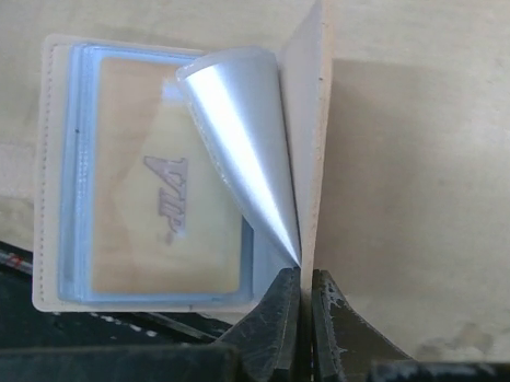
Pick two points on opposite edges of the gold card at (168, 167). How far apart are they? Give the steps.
Physical size ≈ 8.4 cm
Edge pixels: (165, 293), (171, 64)
Size in pixels = √((171 - 165)² + (293 - 64)²) = 229 px
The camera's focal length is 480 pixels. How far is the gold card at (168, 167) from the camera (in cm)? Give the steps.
Distance = focal length × physical size / size in pixels = 480 × 8.4 / 229 = 17.6 cm
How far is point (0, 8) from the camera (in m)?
0.23
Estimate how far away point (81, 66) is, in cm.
16.8
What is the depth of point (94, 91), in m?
0.17
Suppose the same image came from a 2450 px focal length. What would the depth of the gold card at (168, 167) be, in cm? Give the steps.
Distance = focal length × physical size / size in pixels = 2450 × 8.4 / 229 = 89.9 cm
